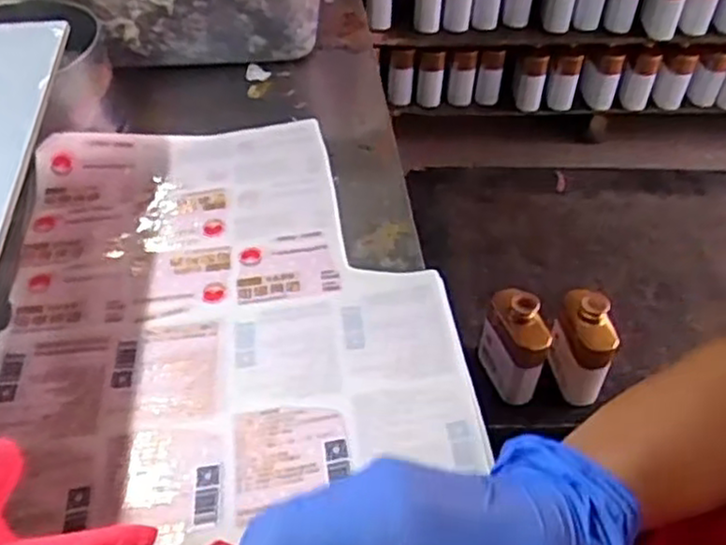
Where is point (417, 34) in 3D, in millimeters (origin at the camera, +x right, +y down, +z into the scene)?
(110, -475, 1433)

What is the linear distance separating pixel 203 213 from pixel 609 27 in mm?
1204

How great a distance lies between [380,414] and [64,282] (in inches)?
10.05

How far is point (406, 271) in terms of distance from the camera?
521 mm

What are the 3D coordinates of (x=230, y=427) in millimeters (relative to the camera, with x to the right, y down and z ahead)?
(-82, 96, 450)

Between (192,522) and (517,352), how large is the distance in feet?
2.051

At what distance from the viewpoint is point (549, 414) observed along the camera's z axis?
1025 millimetres

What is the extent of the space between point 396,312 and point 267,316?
90 mm

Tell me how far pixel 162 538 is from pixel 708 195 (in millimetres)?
1261

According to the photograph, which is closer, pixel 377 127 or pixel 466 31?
pixel 377 127

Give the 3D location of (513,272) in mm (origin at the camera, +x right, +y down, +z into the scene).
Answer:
(261, 1, 1240)

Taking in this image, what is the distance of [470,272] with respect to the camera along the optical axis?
1229mm

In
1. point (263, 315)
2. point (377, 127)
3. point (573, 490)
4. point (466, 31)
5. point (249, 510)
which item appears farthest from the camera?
point (466, 31)

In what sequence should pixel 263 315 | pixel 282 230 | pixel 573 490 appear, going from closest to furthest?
pixel 573 490, pixel 263 315, pixel 282 230

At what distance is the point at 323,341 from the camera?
488 millimetres

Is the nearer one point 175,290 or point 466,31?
point 175,290

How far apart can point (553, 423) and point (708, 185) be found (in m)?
0.648

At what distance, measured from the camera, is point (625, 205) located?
52.31 inches

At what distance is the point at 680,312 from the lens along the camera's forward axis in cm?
116.3

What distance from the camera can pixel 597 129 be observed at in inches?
61.33

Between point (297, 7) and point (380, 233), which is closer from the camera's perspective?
point (380, 233)

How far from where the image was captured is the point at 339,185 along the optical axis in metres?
0.590

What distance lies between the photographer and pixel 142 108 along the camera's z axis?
0.678 m
